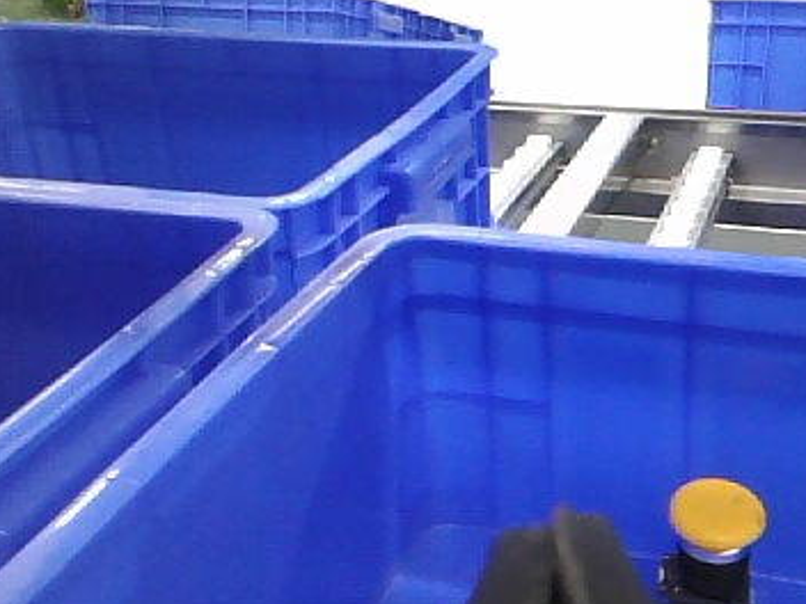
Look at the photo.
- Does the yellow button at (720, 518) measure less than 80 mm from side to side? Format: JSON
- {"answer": true}
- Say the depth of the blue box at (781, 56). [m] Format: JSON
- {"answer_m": 1.199}
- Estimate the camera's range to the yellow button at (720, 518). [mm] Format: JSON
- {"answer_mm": 432}
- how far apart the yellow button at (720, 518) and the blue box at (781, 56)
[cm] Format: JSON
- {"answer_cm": 86.1}
